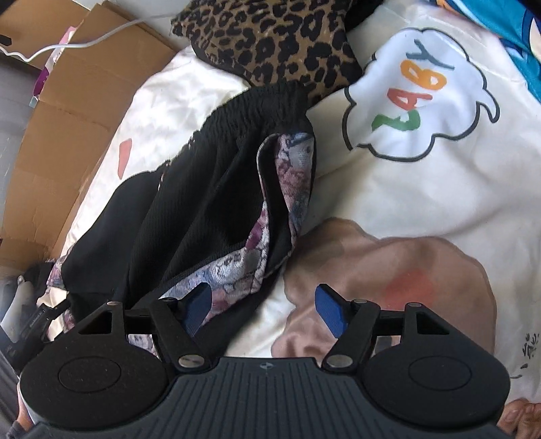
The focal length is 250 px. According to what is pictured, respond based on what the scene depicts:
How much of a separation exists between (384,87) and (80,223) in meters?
0.59

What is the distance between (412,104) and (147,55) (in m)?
0.47

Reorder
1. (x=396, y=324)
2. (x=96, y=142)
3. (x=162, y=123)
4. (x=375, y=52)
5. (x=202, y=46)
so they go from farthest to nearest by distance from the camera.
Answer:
(x=96, y=142)
(x=162, y=123)
(x=202, y=46)
(x=375, y=52)
(x=396, y=324)

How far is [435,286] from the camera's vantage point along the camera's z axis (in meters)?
0.14

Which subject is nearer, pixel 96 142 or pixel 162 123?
pixel 162 123

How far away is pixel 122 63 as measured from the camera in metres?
0.35

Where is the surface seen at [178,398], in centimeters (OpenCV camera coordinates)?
(-1.9, 3.7, 4.3)

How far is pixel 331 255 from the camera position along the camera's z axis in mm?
180

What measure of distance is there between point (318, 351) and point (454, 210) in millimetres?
142

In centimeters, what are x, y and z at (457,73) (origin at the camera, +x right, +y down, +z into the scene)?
(17.9, -14.7, 15.0)

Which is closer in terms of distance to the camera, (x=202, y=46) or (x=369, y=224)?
(x=369, y=224)

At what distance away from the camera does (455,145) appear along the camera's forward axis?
14.1cm

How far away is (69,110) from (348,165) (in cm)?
54.5

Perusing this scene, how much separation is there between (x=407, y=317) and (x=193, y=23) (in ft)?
1.20

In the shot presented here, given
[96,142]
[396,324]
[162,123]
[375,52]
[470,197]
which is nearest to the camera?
[396,324]

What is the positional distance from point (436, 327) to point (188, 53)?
0.48m

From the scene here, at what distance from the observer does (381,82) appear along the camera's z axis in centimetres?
18.0

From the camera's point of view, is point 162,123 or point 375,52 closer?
point 375,52

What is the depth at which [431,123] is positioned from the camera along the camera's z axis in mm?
152

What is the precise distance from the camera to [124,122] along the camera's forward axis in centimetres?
40.8

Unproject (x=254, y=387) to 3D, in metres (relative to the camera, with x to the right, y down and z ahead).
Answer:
(-0.003, 0.036, 0.049)

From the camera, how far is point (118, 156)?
0.40 metres

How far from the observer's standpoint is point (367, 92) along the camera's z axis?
184 millimetres
